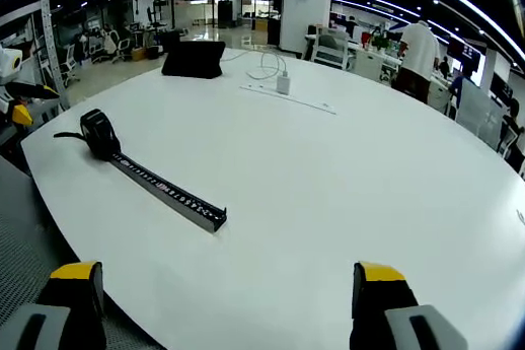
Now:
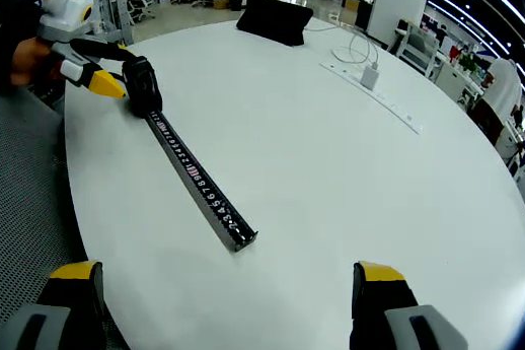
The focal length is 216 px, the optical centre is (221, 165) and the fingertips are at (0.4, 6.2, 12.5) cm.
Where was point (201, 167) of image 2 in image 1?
[167, 182]
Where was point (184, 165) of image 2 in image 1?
[154, 184]
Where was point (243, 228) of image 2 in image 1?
[214, 211]
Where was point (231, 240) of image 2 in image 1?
[210, 223]
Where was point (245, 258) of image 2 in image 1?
[224, 234]
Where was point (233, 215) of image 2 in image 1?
[204, 205]
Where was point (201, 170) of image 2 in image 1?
[168, 184]
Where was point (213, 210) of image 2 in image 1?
[188, 207]
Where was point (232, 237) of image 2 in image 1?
[210, 220]
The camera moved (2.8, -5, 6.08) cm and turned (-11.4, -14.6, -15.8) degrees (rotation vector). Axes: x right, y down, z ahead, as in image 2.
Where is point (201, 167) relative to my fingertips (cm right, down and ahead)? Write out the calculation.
Same point in image 1: (167, 182)
Lens distortion: small
Corrected for the turn = (167, 182) rotated by (11.4, 14.6, 15.8) degrees = (226, 132)
Parallax in y = 132 − 167 = -35 px
Pixels from centre = 132 − 165 = -33 px
Depth = (focal length × move down − pixels from centre × move ahead) / parallax = (216 × (-5) − (-33) × 6.08) / (-35) = (-1080 − (-200.64)) / (-35) = -879.36 / (-35) = 25.1 cm
Right of the camera = (x − centre x) × depth / focal length = (201 − 221) × 25.1 / 216 = -2.3 cm
Down from the camera = (y − centre y) × depth / focal length = (167 − 165) × 25.1 / 216 = 0.2 cm
Offset = (right, down, depth) − fingertips = (-2.3, 0.2, 25.1) − (0.4, 6.2, 12.5) = (-2.7, -6.0, 12.6) cm
Would closing now pinch that exact spot? no
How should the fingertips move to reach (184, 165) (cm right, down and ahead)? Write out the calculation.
Same point in image 1: (154, 184)
Lens distortion: small
Corrected for the turn = (154, 184) rotated by (11.4, 14.6, 15.8) degrees = (214, 130)
Parallax in y = 130 − 165 = -35 px
Pixels from centre = 130 − 165 = -35 px
Depth = (focal length × move down − pixels from centre × move ahead) / parallax = (216 × (-5) − (-35) × 6.08) / (-35) = (-1080 − (-212.8)) / (-35) = -867.2 / (-35) = 24.8 cm
Right of the camera = (x − centre x) × depth / focal length = (184 − 221) × 24.8 / 216 = -4.2 cm
Down from the camera = (y − centre y) × depth / focal length = (165 − 165) × 24.8 / 216 = 0.0 cm
Offset = (right, down, depth) − fingertips = (-4.2, 0.0, 24.8) − (0.4, 6.2, 12.5) = (-4.6, -6.2, 12.3) cm
Would closing now pinch that exact spot? no
